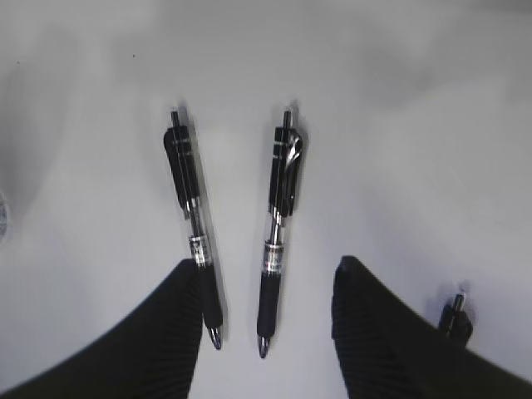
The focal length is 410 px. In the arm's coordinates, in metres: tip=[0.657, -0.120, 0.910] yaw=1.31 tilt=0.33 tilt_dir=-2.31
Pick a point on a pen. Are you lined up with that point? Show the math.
Pen: pixel (178, 145)
Spot straight below the gripper: (319, 175)
Gap right in the image: about -0.082 m
Gap up in the image: about 0.013 m
Image right, in the arm's axes = (cos(yaw), sin(yaw)) = (cos(1.31), sin(1.31)) = (0.258, 0.966)
Image up, in the arm's axes = (-sin(yaw), cos(yaw)) = (-0.966, 0.258)
Move = gap right * image right + gap up * image up = -0.082 * (0.258, 0.966) + 0.013 * (-0.966, 0.258) = (-0.034, -0.076) m
New position = tip + move = (0.657, -0.120) + (-0.034, -0.076) = (0.623, -0.196) m
Distance to move = sqrt((-0.034)^2 + (-0.076)^2) = 0.083 m
Lined up (within 0.02 m)? 0.083 >= 0.02, so no
